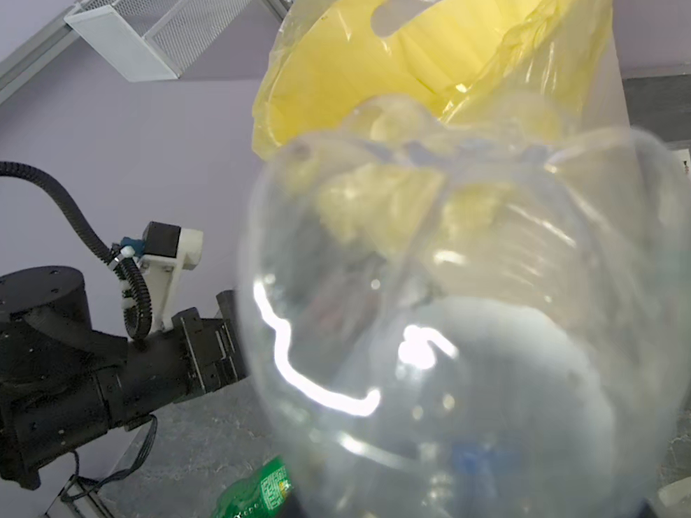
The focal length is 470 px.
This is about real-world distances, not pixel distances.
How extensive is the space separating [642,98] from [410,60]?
31.6 cm

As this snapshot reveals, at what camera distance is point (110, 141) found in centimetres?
77.2

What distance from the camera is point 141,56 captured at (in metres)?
0.638

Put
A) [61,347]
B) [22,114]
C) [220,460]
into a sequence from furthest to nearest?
[22,114], [220,460], [61,347]

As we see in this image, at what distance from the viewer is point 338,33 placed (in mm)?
416

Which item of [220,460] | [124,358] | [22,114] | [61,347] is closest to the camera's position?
[61,347]

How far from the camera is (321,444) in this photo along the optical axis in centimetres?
8.0

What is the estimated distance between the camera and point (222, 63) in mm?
845

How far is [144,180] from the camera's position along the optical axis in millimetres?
808

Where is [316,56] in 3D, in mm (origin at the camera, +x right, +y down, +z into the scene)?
(-23, -166, 411)

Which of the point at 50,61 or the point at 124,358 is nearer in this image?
the point at 124,358

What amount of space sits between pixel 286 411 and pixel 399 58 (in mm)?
419

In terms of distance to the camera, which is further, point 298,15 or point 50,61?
point 50,61

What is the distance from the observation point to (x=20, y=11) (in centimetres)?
67.3

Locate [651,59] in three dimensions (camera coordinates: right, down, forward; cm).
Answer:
(39.9, -24.4, 52.0)

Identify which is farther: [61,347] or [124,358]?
[124,358]

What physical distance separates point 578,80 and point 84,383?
39.2 cm

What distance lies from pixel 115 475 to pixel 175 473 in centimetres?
11.9

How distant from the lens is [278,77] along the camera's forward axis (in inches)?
15.26

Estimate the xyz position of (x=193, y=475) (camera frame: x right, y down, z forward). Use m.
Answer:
(-0.169, 0.237, 0.675)

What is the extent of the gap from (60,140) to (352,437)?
78.1 centimetres

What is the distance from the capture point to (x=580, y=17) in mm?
217
